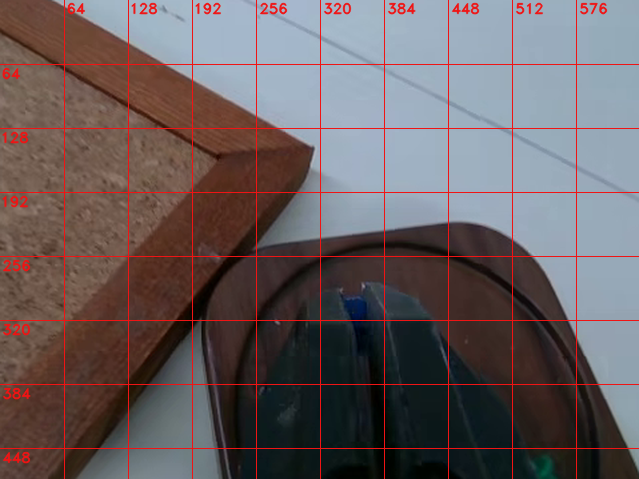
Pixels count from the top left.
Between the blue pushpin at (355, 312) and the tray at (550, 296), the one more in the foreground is the blue pushpin.
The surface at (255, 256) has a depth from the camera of 13 cm.
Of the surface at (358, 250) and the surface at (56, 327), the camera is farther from the surface at (358, 250).
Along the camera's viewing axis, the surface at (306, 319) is 8 cm out.
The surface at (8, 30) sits 15 cm from the camera.
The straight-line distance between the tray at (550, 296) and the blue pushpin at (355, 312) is 7 cm.
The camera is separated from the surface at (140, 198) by 13 cm.
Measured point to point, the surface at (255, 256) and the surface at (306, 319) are 4 cm apart.
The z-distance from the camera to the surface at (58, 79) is 14 cm.
